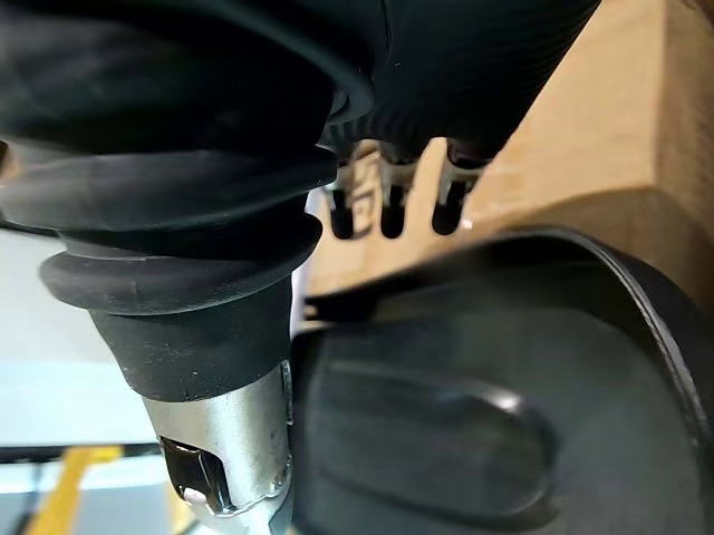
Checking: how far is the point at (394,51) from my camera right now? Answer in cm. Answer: The depth is 5.8 cm.
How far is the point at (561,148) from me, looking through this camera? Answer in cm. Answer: 16.2 cm, roughly.
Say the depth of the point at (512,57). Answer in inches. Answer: Around 2.4 in.
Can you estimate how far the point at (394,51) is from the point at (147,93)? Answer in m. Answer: Roughly 0.040 m.
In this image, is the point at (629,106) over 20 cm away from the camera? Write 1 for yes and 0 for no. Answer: 0
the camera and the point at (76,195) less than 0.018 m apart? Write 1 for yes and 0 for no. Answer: 0
